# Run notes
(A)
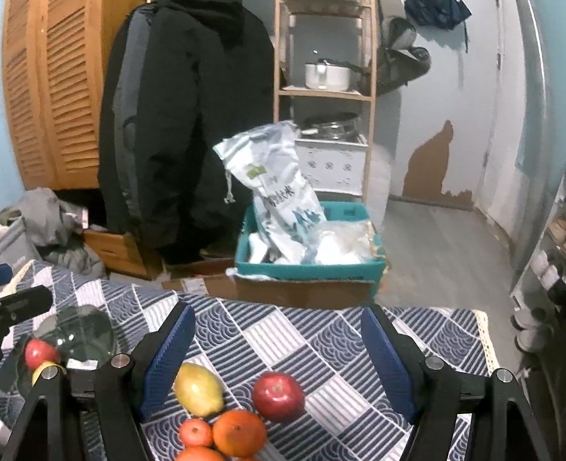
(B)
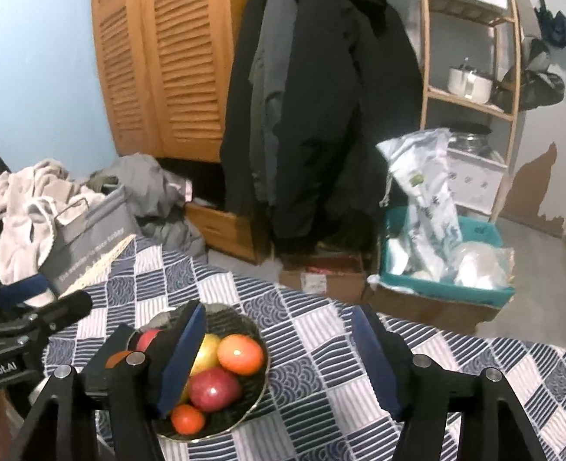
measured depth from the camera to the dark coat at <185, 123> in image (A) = 0.592 m
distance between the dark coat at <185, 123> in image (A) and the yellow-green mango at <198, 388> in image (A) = 0.572 m
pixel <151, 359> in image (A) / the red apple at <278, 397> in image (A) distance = 0.270 m
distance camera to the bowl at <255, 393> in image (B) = 0.300 m
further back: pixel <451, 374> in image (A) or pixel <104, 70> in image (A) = pixel <104, 70> in image (A)
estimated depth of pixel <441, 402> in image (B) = 0.056 m
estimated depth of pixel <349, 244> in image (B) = 0.931 m
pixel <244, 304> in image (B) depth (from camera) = 0.470 m
